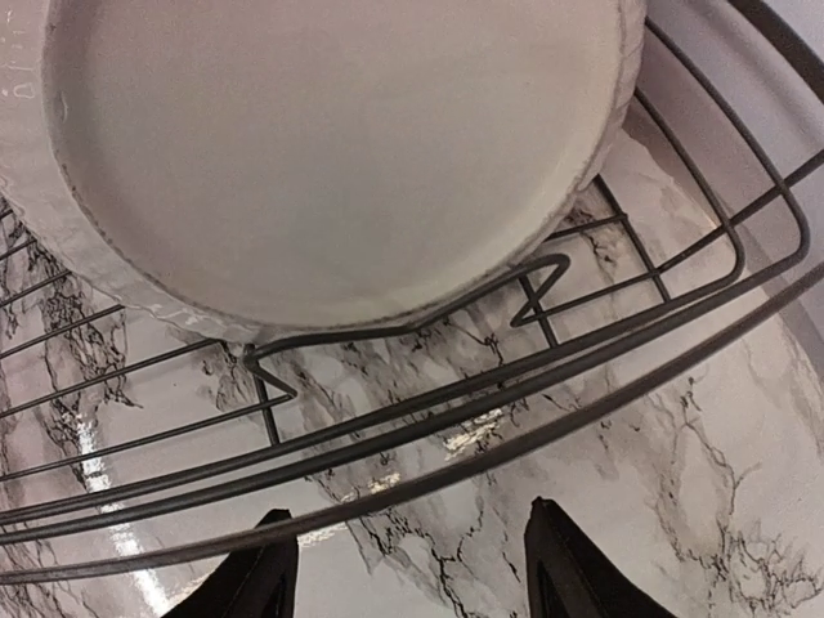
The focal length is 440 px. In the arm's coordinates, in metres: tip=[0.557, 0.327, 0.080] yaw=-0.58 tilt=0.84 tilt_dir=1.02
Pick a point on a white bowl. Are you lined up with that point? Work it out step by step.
White bowl: at (259, 170)
Where the gripper would land, going straight down: (413, 508)
Gap right in the picture ≈ -0.031 m
Gap up in the picture ≈ 0.071 m
Picture right, in the arm's axes = (cos(yaw), sin(yaw)) = (cos(-0.58), sin(-0.58)) = (0.836, -0.548)
Picture up, in the arm's axes = (-sin(yaw), cos(yaw)) = (0.548, 0.836)
Move = gap right × picture right + gap up × picture up = -0.031 × (0.836, -0.548) + 0.071 × (0.548, 0.836) = (0.013, 0.076) m
New position = tip + move = (0.557, 0.327) + (0.013, 0.076) = (0.570, 0.403) m
Distance to move = √(0.013² + 0.076²) = 0.077 m
Lined up (within 0.02 m)? 0.077 ≥ 0.02, so no
